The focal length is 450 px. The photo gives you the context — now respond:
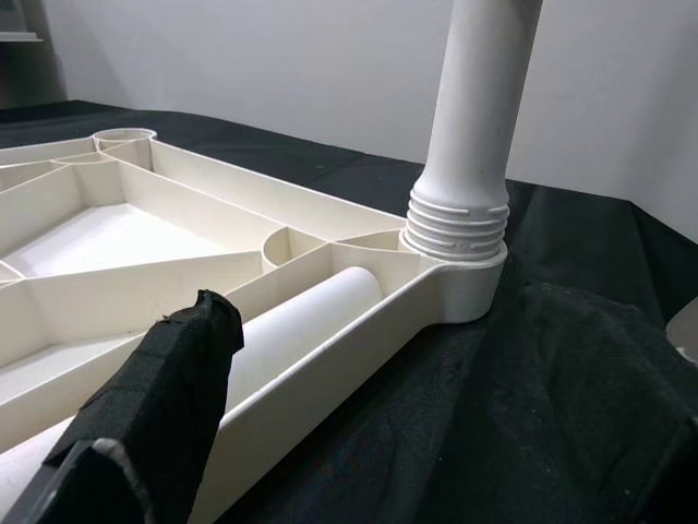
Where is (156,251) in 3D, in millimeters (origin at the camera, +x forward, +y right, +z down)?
(284, -129, -6)

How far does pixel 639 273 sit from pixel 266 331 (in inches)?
10.73

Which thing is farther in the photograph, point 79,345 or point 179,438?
point 79,345

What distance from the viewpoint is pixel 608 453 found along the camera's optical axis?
2.76 inches

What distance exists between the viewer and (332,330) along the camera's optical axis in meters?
0.176

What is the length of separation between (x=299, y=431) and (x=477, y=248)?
11.4 cm

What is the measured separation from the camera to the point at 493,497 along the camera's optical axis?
14.2 cm

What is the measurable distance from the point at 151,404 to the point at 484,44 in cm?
17.7

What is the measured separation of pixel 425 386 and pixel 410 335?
2.9cm

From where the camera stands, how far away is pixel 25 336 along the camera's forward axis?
185 mm

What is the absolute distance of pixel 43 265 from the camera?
25.8 cm

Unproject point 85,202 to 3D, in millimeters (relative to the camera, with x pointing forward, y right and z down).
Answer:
(331, -204, -43)

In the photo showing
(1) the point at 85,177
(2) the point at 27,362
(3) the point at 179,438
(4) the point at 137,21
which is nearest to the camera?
(3) the point at 179,438

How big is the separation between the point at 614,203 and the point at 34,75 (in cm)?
104.9

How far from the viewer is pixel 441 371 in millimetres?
193

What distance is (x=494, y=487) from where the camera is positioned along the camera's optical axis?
14.5 cm

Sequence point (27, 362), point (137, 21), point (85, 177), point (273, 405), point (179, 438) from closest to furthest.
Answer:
point (179, 438) → point (273, 405) → point (27, 362) → point (85, 177) → point (137, 21)

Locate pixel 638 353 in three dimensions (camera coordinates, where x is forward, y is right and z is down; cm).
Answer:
(6.8, 4.3, 1.4)

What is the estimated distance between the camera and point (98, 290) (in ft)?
0.653

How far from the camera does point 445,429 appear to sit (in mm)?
165

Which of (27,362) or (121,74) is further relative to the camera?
(121,74)

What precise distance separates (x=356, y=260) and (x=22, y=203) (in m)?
0.232

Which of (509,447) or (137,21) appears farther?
(137,21)
